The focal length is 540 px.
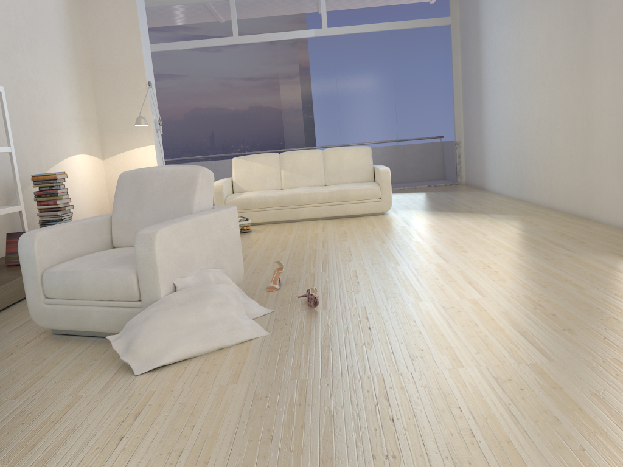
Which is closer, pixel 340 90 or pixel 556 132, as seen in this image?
pixel 556 132

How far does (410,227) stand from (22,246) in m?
3.68

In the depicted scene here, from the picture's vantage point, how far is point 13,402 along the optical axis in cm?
214

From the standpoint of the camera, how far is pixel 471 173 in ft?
29.9

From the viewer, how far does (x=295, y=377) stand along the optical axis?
2154 millimetres

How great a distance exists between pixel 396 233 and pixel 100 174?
405 centimetres

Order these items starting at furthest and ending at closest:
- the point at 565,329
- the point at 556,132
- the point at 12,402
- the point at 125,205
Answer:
the point at 556,132
the point at 125,205
the point at 565,329
the point at 12,402

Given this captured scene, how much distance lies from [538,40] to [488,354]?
4.91 meters

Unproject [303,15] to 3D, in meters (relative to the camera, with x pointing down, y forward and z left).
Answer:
(-6.75, 16.70, 0.24)

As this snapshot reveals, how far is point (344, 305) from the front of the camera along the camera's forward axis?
10.0 feet

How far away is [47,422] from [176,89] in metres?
12.9

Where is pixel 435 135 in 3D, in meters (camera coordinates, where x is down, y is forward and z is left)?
(-1.73, 9.50, -2.18)

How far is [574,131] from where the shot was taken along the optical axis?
528 cm

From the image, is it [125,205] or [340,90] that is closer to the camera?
[125,205]

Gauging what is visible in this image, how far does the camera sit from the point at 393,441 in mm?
1636

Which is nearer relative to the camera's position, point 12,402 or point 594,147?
point 12,402

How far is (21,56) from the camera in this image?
5.34 metres

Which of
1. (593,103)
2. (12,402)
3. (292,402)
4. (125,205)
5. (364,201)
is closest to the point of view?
(292,402)

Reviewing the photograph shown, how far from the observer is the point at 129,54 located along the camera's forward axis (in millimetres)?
6870

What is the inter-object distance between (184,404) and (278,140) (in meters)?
14.4

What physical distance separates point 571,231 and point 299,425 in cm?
369

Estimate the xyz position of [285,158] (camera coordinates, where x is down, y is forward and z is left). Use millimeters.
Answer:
(-993, 7130, 342)

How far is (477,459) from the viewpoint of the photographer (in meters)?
1.51
